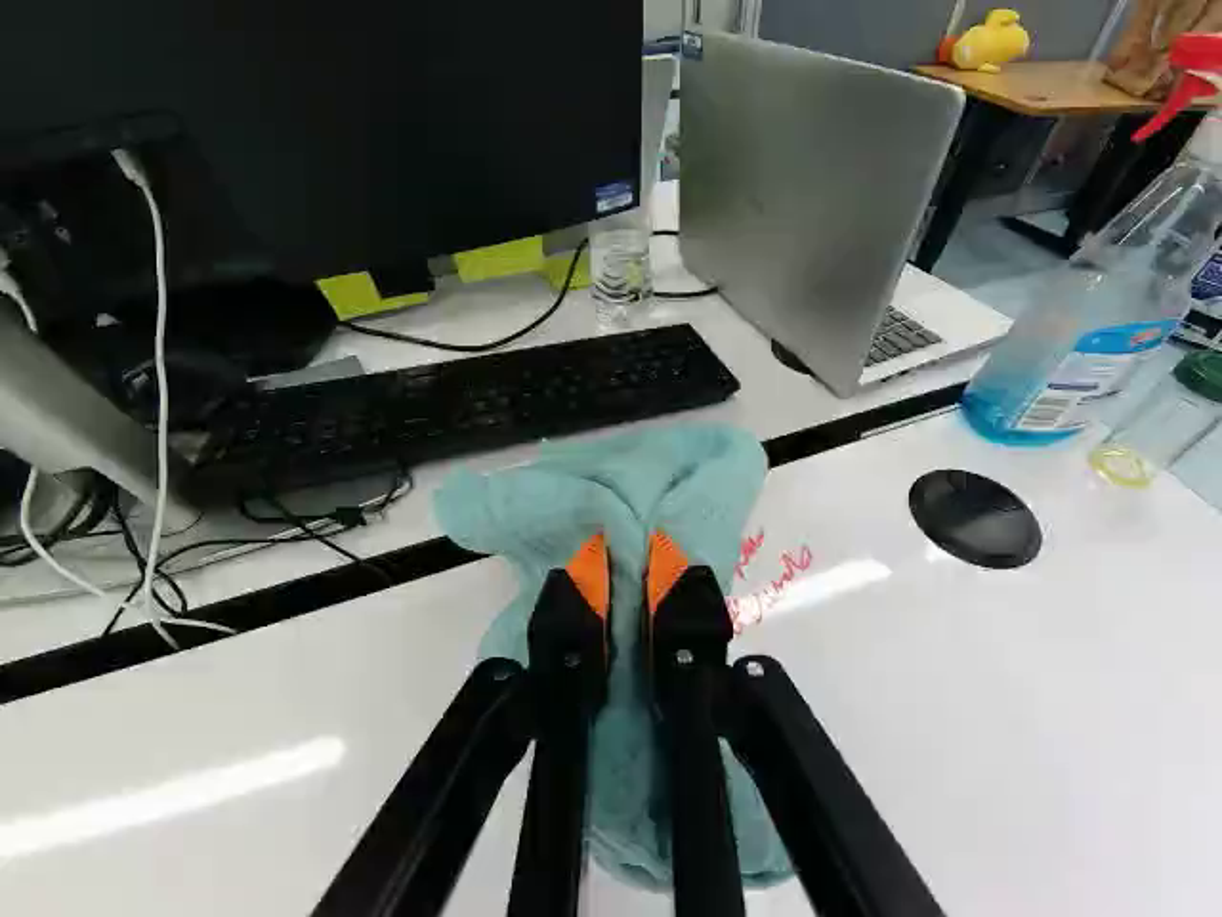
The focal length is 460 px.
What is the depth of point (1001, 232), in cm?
239.7
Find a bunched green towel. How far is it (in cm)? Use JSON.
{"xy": [676, 499], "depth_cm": 17.7}
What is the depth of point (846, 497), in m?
0.357
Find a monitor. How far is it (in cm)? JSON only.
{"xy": [382, 115], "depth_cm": 26.6}
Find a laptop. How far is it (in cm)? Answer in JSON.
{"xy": [810, 191], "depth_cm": 35.8}
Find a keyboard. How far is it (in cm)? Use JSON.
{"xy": [480, 405], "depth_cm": 38.2}
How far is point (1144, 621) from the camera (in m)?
0.288
